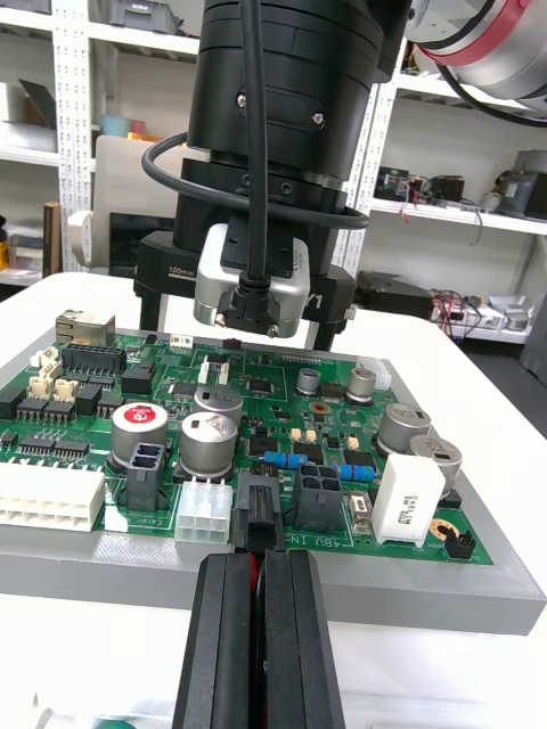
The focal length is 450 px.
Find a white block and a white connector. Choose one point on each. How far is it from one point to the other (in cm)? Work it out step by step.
White block: pixel (408, 498), depth: about 11.3 cm
White connector: pixel (205, 515), depth: about 11.3 cm
Gap across the image: about 5.2 cm
Depth gap = 11.3 - 11.3 = 0.0 cm
Total distance = sqrt(gap across the image^2 + depth gap^2) = sqrt(5.2^2 + 0.0^2) = 5.2 cm
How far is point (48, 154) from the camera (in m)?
2.07
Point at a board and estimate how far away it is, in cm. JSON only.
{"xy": [274, 439], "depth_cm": 16.4}
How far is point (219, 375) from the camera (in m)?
0.21
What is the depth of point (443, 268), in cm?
270.5
